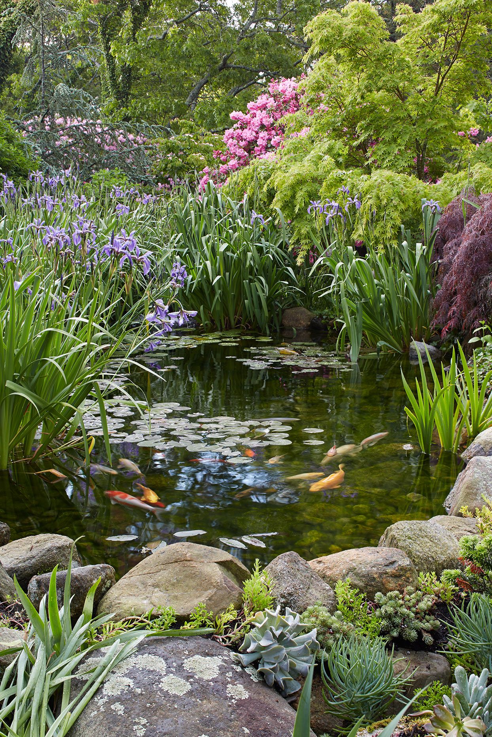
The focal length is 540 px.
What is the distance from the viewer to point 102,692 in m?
1.17

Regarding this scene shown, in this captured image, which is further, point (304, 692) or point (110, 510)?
point (110, 510)

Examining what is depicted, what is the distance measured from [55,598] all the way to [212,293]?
523 cm

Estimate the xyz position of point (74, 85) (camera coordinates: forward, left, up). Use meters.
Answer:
(19.55, 6.19, 10.21)

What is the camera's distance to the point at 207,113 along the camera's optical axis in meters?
16.4

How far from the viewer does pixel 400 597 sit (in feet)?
5.07

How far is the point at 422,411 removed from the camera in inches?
115

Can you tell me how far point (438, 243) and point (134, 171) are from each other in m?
7.84

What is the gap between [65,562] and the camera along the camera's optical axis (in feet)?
5.79

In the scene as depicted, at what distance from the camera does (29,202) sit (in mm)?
5160

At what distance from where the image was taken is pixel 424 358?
193 inches

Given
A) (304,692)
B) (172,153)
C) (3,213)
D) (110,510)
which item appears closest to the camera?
(304,692)

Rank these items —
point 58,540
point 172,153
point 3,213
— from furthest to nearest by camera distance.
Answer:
point 172,153, point 3,213, point 58,540

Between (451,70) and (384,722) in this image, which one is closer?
(384,722)

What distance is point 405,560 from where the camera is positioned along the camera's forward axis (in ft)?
5.29

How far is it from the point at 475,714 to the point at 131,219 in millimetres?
5485

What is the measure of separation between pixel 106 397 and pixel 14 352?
1.31 metres

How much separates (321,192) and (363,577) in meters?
5.00

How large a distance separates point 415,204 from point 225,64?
1440 cm

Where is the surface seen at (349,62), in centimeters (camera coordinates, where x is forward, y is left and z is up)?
(614, -117, 347)

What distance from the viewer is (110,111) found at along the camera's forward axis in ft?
54.2

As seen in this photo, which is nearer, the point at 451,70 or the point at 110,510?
the point at 110,510

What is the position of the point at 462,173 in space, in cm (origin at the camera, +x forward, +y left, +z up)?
(544, -218, 196)
